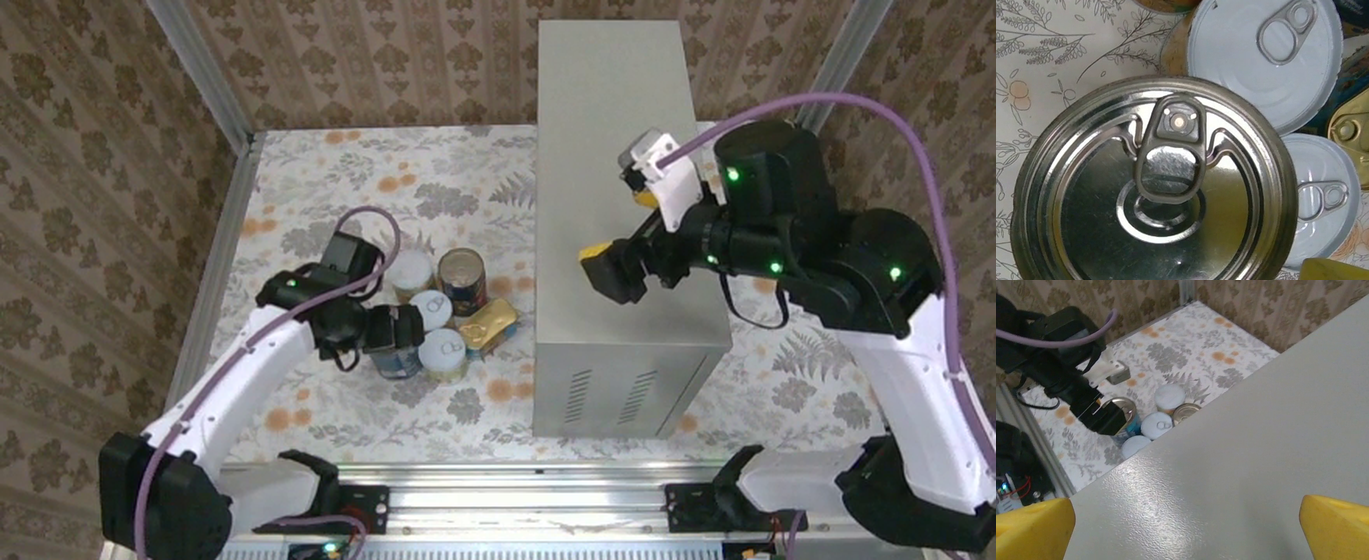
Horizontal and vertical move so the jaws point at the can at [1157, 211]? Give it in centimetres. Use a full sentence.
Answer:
Depth aside, aligning with the can at [1157, 211] needs a move of 0.3 cm right and 2.0 cm up.
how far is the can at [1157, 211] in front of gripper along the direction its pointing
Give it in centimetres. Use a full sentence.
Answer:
In the pointing direction, the distance still to close between the jaws and the can at [1157, 211] is 0.5 cm.
